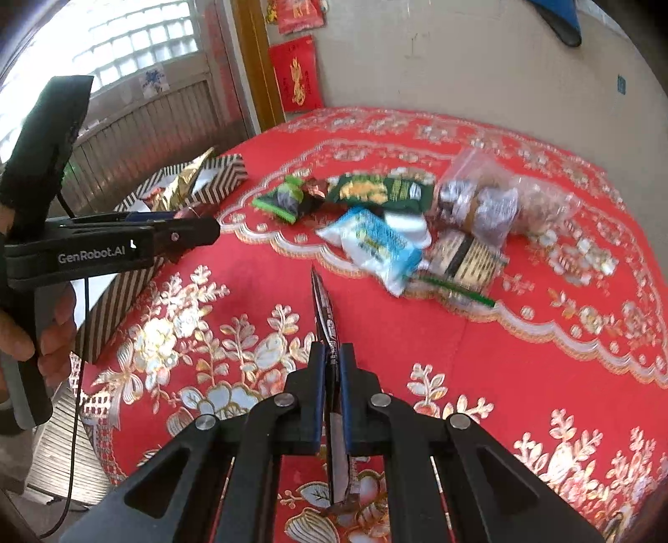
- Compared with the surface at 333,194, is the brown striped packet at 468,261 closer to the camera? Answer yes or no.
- Yes
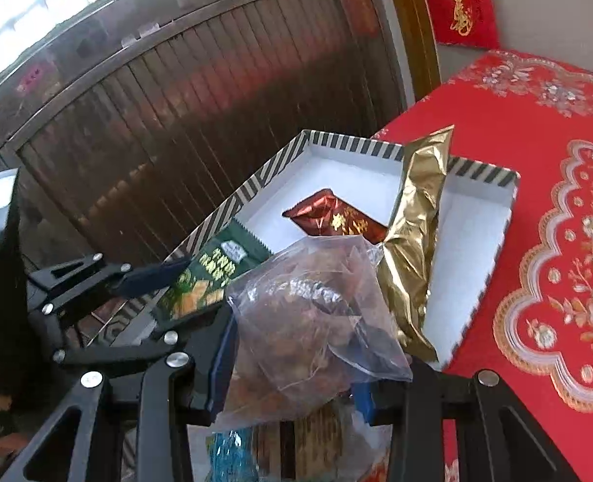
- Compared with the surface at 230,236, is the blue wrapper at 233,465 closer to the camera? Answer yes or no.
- Yes
